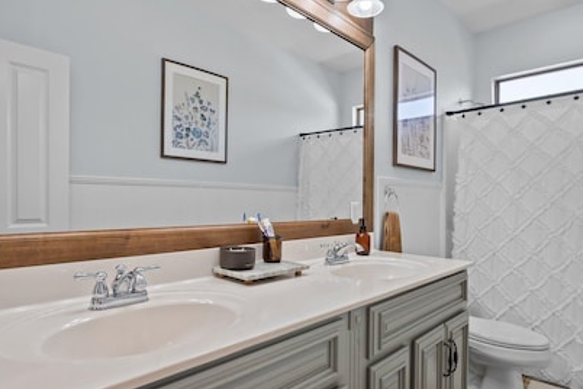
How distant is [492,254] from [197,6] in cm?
229

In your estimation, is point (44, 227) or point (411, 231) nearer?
point (44, 227)

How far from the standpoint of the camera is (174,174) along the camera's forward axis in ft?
3.97

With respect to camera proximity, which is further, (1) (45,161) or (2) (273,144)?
(2) (273,144)

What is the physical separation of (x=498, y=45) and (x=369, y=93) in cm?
184

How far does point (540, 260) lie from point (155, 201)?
2.28 m

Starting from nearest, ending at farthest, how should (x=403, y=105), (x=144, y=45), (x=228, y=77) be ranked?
(x=144, y=45), (x=228, y=77), (x=403, y=105)

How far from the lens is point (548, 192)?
7.67 feet

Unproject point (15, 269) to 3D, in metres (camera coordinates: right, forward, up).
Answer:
(-0.65, 0.88, -0.18)

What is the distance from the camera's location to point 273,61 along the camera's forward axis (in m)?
1.53

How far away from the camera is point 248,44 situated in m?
1.44

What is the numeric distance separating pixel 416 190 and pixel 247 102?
144 centimetres

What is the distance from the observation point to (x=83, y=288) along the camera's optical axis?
98 centimetres

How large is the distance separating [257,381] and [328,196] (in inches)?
44.0

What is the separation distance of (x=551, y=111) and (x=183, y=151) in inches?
88.2

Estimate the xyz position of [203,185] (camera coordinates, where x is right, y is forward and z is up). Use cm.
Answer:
(-30, 129, 3)

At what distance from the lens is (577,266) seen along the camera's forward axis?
2.23m

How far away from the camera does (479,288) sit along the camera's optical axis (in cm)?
256

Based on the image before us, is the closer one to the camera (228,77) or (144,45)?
(144,45)

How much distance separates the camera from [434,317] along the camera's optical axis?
4.72 feet

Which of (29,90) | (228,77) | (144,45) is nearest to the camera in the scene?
(29,90)

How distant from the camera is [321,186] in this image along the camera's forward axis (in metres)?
1.74

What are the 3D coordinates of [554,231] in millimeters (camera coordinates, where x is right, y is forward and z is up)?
(1551, 2312, -221)
